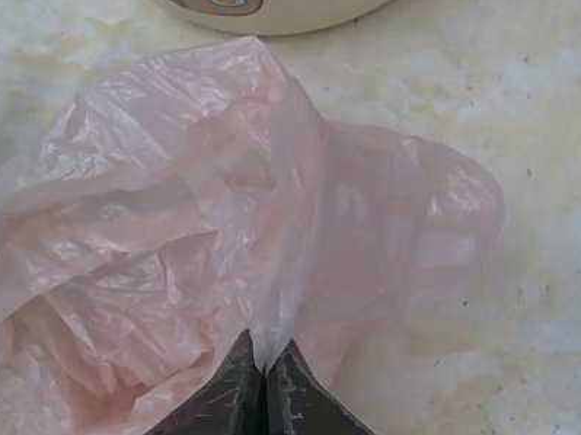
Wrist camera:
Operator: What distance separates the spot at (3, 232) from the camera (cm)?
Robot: About 20.8 cm.
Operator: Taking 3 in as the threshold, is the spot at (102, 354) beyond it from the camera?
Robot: yep
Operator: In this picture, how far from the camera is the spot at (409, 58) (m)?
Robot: Close to 0.305 m.
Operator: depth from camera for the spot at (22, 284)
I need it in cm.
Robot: Around 20.3 cm.
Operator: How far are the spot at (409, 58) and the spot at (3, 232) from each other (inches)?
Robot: Estimated: 7.8 in.
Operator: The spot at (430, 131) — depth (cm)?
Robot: Approximately 29.4 cm.
